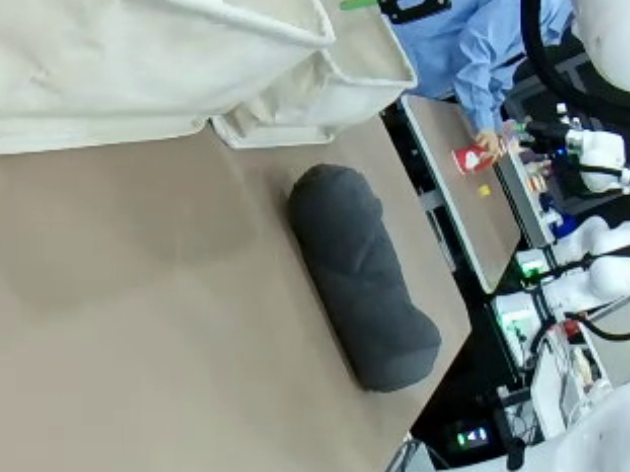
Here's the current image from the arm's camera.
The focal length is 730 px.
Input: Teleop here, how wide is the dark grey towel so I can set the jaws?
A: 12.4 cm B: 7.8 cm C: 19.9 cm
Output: B
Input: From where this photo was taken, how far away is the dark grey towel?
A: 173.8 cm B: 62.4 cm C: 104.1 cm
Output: B
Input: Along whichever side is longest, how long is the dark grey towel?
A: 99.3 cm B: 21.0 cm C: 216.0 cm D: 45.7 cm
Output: B
